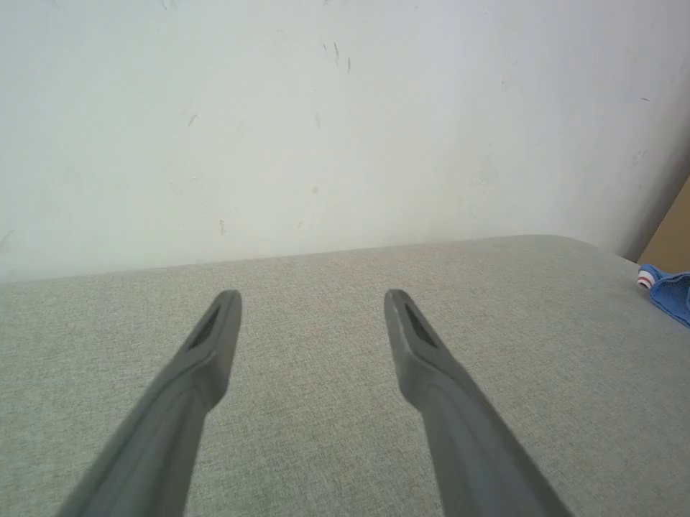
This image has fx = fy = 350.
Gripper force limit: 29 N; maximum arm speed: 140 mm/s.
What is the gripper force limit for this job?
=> The gripper force limit is 29 N.
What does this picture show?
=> Two dark gripper fingers reach out over a flat grey fabric-like surface in front of a scuffed white wall, with a bit of blue cloth and something brown at the right edge.
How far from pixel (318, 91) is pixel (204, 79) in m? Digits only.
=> 0.125
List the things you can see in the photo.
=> gripper fingers, grey surface, wall, blue cloth, brown object
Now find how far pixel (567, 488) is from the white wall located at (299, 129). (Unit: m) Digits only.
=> 0.394
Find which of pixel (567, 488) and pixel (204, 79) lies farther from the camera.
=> pixel (204, 79)
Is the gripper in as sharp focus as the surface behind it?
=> No, the gripper looks blurrier than the surface.
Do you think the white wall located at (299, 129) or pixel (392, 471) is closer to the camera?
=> pixel (392, 471)
